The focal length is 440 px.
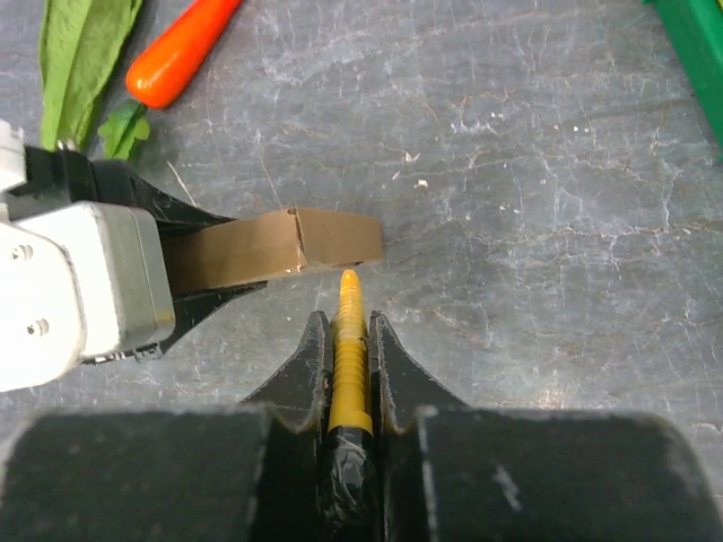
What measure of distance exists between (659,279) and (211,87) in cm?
41.4

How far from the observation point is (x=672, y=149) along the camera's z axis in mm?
300

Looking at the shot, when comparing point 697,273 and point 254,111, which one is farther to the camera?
point 254,111

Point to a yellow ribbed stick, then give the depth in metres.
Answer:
(348, 351), 0.119 metres

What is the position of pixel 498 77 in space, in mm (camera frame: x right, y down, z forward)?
(109, -152, 343)

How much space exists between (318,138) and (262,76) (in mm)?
90

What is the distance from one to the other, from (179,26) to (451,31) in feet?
0.819

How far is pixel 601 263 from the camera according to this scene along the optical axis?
0.997 feet

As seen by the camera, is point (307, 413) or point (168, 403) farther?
point (168, 403)

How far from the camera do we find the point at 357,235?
295 millimetres

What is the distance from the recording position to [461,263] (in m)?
0.333

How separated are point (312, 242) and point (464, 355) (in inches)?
6.28

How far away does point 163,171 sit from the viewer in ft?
1.418

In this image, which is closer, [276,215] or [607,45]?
[276,215]

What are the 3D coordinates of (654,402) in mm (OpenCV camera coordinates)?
(192, 85, 284)

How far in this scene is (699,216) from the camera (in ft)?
0.950

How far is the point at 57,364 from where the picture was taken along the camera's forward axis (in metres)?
0.114

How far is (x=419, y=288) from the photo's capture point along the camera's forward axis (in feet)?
1.116
